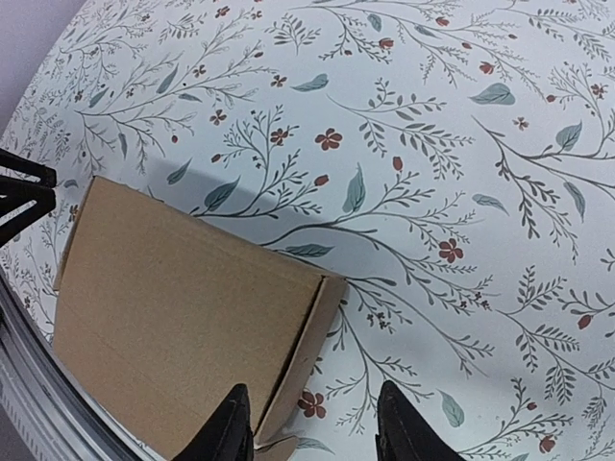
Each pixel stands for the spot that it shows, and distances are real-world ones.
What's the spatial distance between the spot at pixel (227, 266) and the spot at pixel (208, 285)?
1.4 cm.

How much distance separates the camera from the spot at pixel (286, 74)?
23.3 cm.

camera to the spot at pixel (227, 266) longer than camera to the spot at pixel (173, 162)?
Nope.

